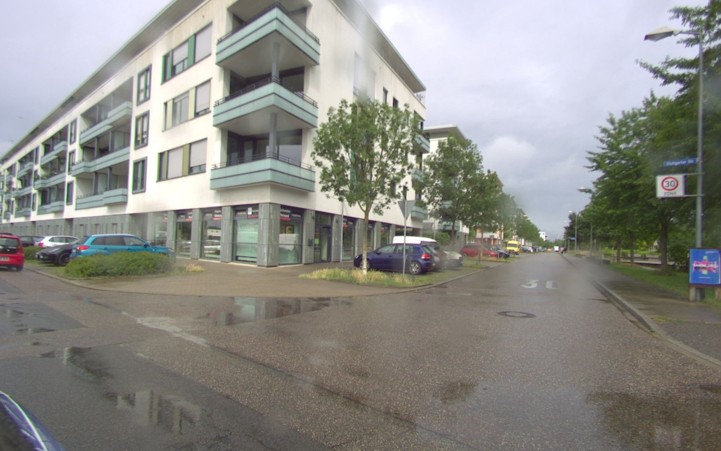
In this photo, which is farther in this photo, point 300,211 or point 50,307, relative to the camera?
point 300,211

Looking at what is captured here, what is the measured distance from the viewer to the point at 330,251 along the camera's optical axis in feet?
83.7

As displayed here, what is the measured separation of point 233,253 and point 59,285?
31.6 ft

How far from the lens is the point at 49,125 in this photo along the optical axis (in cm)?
5923

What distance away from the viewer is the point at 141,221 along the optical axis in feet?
108

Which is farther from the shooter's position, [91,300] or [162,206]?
[162,206]

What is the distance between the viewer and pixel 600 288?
51.4 ft

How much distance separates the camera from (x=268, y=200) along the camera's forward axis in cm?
1949

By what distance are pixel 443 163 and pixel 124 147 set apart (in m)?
30.3

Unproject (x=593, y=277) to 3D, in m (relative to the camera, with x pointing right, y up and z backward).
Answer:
(11.33, -2.48, -19.93)

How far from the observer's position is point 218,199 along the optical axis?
2276cm

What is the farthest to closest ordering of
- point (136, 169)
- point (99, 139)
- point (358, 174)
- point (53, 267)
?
1. point (99, 139)
2. point (136, 169)
3. point (53, 267)
4. point (358, 174)

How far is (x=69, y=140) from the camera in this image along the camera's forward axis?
47.5 meters

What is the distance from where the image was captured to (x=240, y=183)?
20.4 metres

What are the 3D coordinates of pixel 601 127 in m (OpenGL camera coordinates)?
(14.97, 5.89, -25.46)

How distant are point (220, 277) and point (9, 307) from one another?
8.00 meters

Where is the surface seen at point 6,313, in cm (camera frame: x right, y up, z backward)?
(-669, -162, -739)

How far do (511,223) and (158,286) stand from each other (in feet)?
162

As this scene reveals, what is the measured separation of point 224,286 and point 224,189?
973 cm

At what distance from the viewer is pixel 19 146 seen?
7485 centimetres

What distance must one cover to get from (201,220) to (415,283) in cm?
1536

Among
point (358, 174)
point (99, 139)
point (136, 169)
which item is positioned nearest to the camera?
point (358, 174)

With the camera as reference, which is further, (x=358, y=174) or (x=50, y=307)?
(x=358, y=174)
